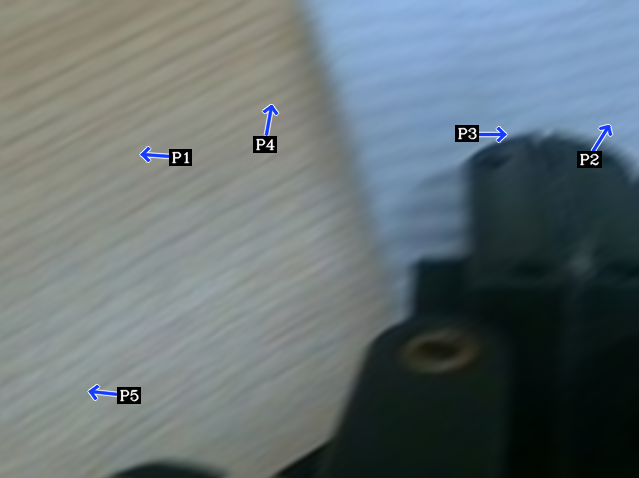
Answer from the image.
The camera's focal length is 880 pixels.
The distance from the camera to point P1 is 12.9 centimeters.
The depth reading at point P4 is 12.7 centimeters.
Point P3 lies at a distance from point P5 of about 6.2 centimeters.
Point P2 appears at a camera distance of 11.4 centimeters.
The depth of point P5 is 11.9 centimeters.
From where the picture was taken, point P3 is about 10.2 centimeters away.
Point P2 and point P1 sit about 6.6 centimeters from each other.
